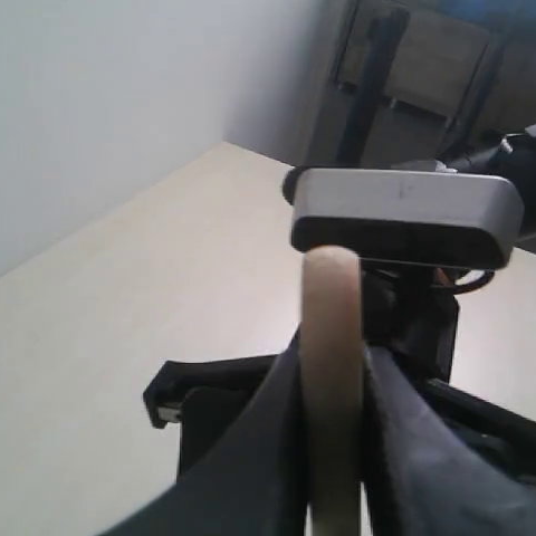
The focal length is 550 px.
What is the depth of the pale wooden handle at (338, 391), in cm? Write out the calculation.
Physical size ≈ 1.0 cm
Opposite edges: (302, 391), (363, 391)
Size in the image = 363 - 302 = 61 px
Distance from the camera = focal length × physical size / size in the image = 550 × 1.0 / 61 = 9.0 cm
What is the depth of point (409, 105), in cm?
328.9
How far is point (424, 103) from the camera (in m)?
3.18
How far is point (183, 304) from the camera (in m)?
0.56
